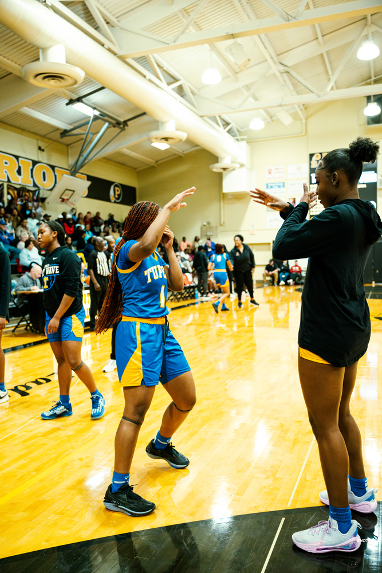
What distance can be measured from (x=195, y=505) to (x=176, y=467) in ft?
1.55

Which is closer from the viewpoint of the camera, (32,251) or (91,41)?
(91,41)

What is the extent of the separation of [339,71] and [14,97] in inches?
371

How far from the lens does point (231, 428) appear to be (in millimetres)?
3502

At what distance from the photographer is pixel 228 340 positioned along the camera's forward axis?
23.5ft

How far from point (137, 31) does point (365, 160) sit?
926 centimetres

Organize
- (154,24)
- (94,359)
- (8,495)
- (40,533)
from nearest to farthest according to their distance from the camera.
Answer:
(40,533)
(8,495)
(94,359)
(154,24)

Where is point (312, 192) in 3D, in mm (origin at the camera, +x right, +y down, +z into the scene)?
(622, -477, 2195)

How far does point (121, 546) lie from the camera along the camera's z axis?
206 cm

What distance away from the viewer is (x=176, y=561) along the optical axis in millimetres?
1950

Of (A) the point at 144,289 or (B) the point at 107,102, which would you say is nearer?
(A) the point at 144,289

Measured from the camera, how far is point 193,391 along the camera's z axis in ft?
8.51

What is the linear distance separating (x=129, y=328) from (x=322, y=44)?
15048 mm

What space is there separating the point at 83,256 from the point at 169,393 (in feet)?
24.5

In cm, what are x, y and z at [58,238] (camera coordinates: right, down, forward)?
(-116, -42, 377)

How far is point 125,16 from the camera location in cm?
965

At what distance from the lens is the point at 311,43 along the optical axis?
14148 mm

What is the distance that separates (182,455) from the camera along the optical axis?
9.48 feet

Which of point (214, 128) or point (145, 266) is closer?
point (145, 266)

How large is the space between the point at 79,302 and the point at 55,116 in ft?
40.2

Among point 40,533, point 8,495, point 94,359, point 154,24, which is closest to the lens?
point 40,533

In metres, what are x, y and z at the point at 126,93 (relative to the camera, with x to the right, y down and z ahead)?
(-1.60, -4.79, 10.67)

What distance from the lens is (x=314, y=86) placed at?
17.8 meters
